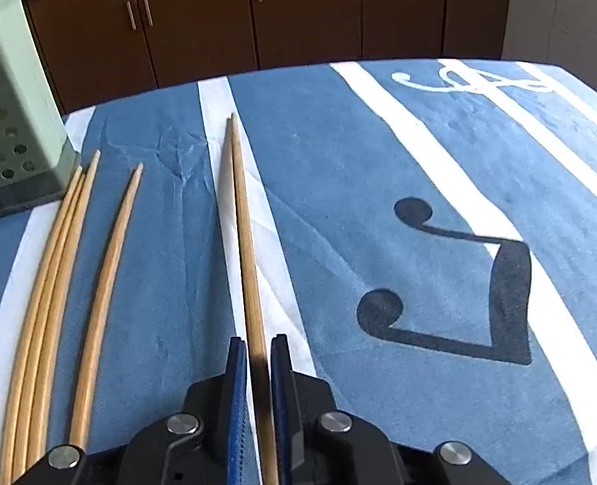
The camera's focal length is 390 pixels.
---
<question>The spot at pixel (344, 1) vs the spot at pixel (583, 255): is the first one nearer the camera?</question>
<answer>Nope.</answer>
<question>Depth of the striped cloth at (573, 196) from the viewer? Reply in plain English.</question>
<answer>Around 221 millimeters.</answer>
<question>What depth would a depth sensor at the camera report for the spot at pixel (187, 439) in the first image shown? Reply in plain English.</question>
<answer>Somewhere near 69 millimeters.</answer>
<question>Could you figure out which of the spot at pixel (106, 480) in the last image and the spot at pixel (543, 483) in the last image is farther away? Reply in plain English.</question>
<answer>The spot at pixel (543, 483) in the last image sits farther back.</answer>
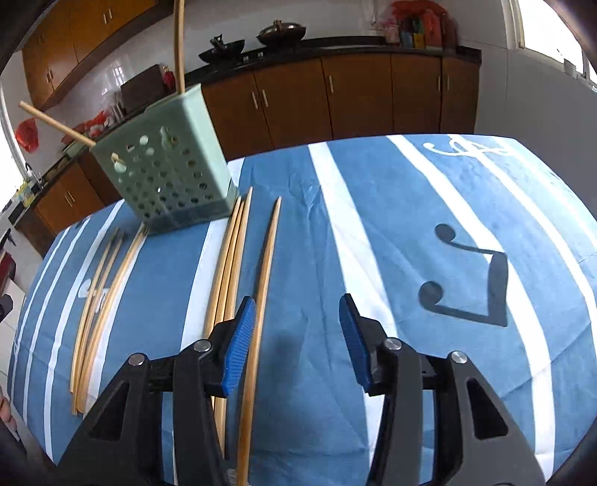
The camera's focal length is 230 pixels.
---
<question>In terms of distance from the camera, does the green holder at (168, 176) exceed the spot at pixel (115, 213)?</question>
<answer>Nope.</answer>
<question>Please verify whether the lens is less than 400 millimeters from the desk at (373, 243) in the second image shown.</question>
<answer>Yep.</answer>
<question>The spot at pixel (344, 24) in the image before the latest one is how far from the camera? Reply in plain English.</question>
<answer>Maybe 1289 millimeters.</answer>
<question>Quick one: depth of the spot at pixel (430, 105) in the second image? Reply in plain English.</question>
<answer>It's about 1136 millimeters away.</answer>
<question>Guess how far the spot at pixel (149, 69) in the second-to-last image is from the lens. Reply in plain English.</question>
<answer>It's about 1216 millimeters away.</answer>
